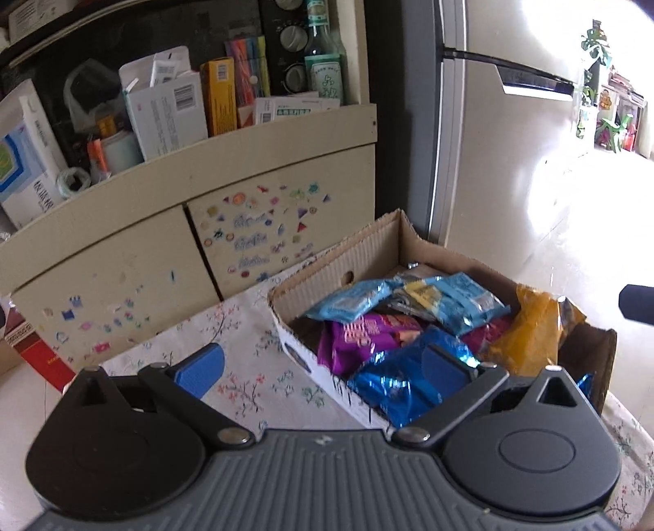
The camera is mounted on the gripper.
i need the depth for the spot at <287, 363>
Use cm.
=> 31.2 centimetres.
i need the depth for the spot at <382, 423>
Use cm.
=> 19.8 centimetres.
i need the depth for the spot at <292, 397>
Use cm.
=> 28.0 centimetres.
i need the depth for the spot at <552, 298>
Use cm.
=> 21.6 centimetres.
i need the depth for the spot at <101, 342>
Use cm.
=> 32.6 centimetres.
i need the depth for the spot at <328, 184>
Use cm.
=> 39.8 centimetres.
